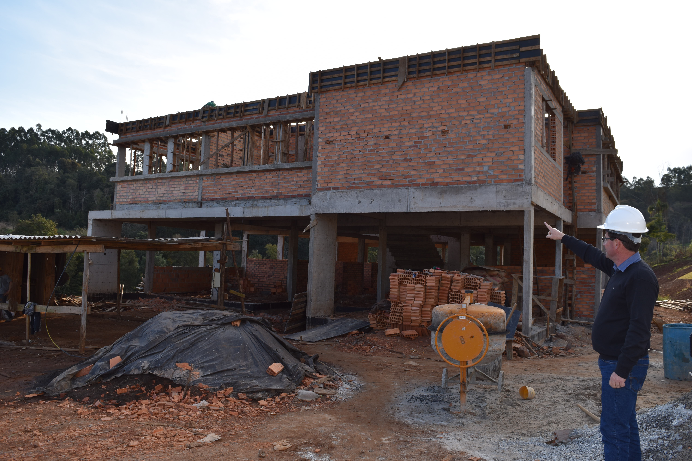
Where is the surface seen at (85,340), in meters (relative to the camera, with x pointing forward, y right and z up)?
(11.09, -6.16, -2.62)

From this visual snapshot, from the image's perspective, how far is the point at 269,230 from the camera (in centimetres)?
2245

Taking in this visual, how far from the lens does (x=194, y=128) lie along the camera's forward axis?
54.5 feet

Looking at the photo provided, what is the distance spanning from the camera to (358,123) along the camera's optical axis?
12109 mm

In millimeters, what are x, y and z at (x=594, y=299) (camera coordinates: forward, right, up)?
(14469, 7678, -2135)

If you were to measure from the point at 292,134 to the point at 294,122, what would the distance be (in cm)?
182

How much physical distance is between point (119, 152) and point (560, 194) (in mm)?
16242

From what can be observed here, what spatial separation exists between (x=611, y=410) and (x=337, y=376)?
5122 mm

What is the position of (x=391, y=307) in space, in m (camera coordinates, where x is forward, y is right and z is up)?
(11.72, 1.13, -1.93)

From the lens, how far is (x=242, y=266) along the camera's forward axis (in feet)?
75.5

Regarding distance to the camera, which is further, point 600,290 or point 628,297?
point 600,290

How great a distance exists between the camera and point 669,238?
3428 centimetres

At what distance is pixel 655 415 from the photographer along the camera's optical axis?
5004mm

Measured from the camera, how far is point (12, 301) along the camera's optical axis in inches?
487

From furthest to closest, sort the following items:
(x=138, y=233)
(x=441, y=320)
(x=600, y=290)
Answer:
1. (x=138, y=233)
2. (x=600, y=290)
3. (x=441, y=320)

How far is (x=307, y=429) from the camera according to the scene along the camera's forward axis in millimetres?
5398

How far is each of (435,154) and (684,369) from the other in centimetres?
638

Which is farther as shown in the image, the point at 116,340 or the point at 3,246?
the point at 3,246

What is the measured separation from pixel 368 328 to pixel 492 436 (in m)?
7.01

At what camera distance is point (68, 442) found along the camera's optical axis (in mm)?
4809

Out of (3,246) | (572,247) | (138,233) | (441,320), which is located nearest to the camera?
(572,247)

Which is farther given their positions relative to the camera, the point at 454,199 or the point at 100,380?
the point at 454,199

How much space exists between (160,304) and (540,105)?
1533 cm
